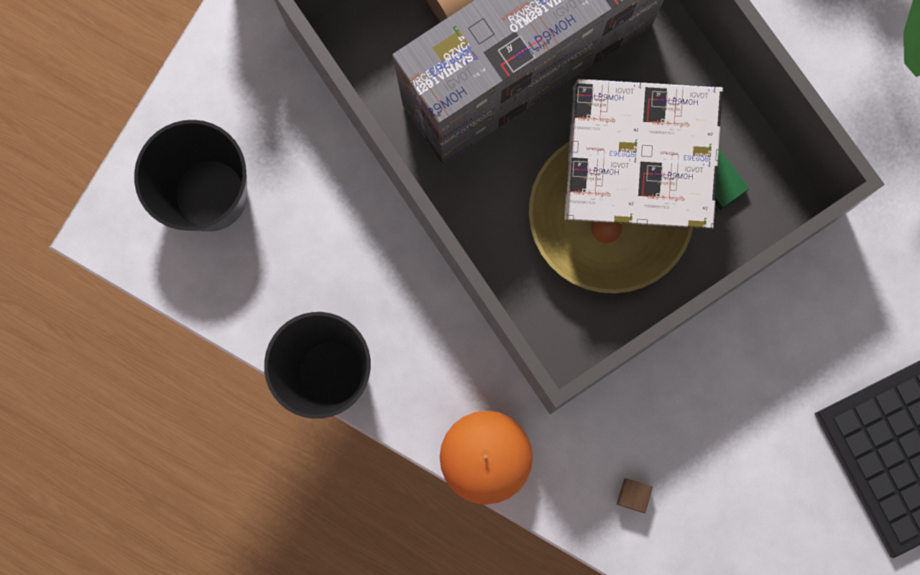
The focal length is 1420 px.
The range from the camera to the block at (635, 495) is 1138mm.
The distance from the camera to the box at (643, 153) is 1075mm.
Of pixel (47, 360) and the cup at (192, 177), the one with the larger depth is pixel (47, 360).
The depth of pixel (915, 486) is 1138mm.
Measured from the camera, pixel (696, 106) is 1072mm away.
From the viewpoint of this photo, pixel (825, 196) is 1175mm away.
